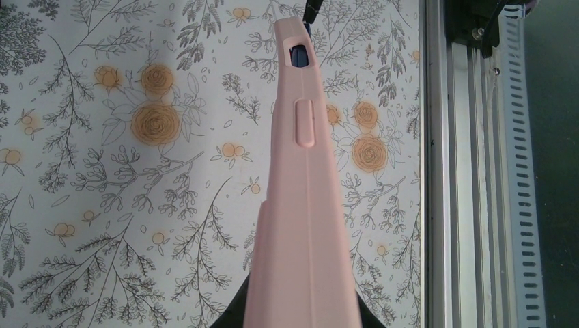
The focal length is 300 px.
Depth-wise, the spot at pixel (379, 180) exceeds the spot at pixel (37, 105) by 67 millimeters.
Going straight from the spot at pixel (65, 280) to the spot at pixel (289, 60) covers 242 millimeters.
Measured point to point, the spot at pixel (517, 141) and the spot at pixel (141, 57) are 418 millimeters apart.
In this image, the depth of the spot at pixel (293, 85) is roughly 76 millimeters.
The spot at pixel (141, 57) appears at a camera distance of 259 millimeters.
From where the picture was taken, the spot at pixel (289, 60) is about 93 millimeters away.
